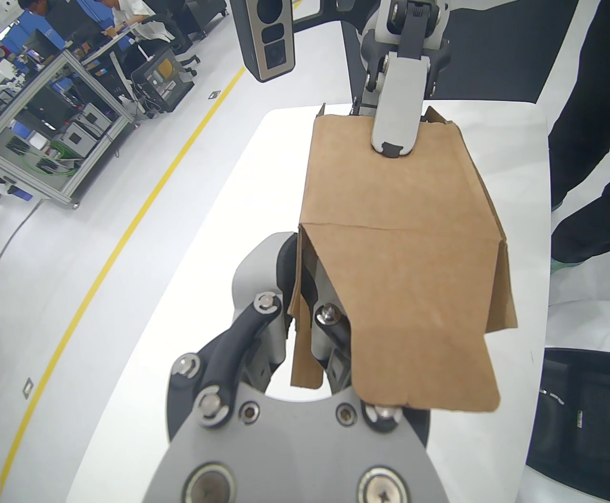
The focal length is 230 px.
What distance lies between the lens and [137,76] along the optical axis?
6.817 feet

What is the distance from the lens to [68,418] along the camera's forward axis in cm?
124.5

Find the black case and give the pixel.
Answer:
(571, 443)

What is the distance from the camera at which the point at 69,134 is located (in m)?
2.000

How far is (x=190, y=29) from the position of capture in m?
3.015

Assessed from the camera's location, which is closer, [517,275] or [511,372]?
[511,372]

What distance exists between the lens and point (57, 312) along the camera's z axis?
1.641 meters

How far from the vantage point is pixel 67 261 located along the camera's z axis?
1857mm

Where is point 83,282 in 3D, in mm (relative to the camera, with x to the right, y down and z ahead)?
(-1661, 219, 1674)

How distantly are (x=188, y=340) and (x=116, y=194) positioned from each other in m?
2.291

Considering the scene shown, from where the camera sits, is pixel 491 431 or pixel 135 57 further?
pixel 135 57

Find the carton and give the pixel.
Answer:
(399, 247)

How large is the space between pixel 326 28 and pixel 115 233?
2.703 m

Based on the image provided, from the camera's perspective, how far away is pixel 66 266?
6.015ft

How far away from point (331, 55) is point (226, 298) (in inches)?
91.23

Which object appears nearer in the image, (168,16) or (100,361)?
(100,361)

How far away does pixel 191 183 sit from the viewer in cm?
170.7

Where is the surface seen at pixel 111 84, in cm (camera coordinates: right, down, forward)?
(-201.0, -183.3, 227.0)

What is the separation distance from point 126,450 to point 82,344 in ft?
5.216
